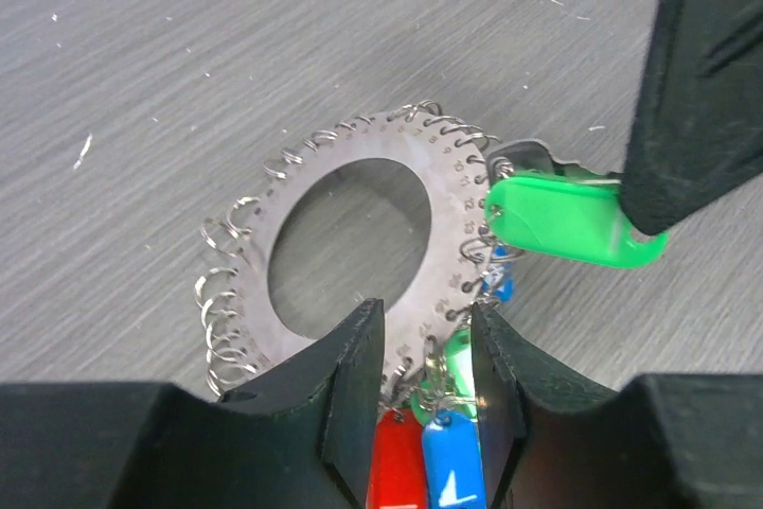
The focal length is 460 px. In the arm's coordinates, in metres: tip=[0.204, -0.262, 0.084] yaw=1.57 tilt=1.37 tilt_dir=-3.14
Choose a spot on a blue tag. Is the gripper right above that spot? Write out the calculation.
Blue tag: pixel (455, 472)
Going straight down, the gripper lands at: (427, 329)
Gap right in the image: about 0.010 m
Gap up in the image: about -0.044 m
Image right, in the arm's axes = (cos(yaw), sin(yaw)) = (cos(1.57), sin(1.57)) = (0.001, 1.000)
Image up, in the arm's axes = (-sin(yaw), cos(yaw)) = (-1.000, 0.001)
Move = gap right * image right + gap up * image up = 0.010 * (0.001, 1.000) + (-0.044) * (-1.000, 0.001) = (0.044, 0.010) m
New position = tip + move = (0.204, -0.262) + (0.044, 0.010) = (0.248, -0.252) m
Distance to move = sqrt(0.044^2 + 0.010^2) = 0.045 m
Lined up (within 0.02 m)? 0.045 >= 0.02, so no
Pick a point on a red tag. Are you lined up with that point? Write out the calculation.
Red tag: pixel (398, 485)
Going straight down, the gripper lands at: (427, 329)
Gap right in the image: about -0.011 m
Gap up in the image: about -0.049 m
Image right, in the arm's axes = (cos(yaw), sin(yaw)) = (cos(1.57), sin(1.57)) = (0.001, 1.000)
Image up, in the arm's axes = (-sin(yaw), cos(yaw)) = (-1.000, 0.001)
Move = gap right * image right + gap up * image up = -0.011 * (0.001, 1.000) + (-0.049) * (-1.000, 0.001) = (0.049, -0.011) m
New position = tip + move = (0.204, -0.262) + (0.049, -0.011) = (0.253, -0.273) m
Distance to move = sqrt(0.049^2 + (-0.011)^2) = 0.050 m
Lined up (within 0.02 m)? 0.050 >= 0.02, so no
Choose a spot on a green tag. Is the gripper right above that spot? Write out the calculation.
Green tag: pixel (561, 217)
Going straight down, the gripper lands at: (427, 329)
Gap right in the image: about 0.035 m
Gap up in the image: about 0.011 m
Image right, in the arm's axes = (cos(yaw), sin(yaw)) = (cos(1.57), sin(1.57)) = (0.001, 1.000)
Image up, in the arm's axes = (-sin(yaw), cos(yaw)) = (-1.000, 0.001)
Move = gap right * image right + gap up * image up = 0.035 * (0.001, 1.000) + 0.011 * (-1.000, 0.001) = (-0.011, 0.035) m
New position = tip + move = (0.204, -0.262) + (-0.011, 0.035) = (0.193, -0.227) m
Distance to move = sqrt((-0.011)^2 + 0.035^2) = 0.037 m
Lined up (within 0.02 m)? 0.037 >= 0.02, so no
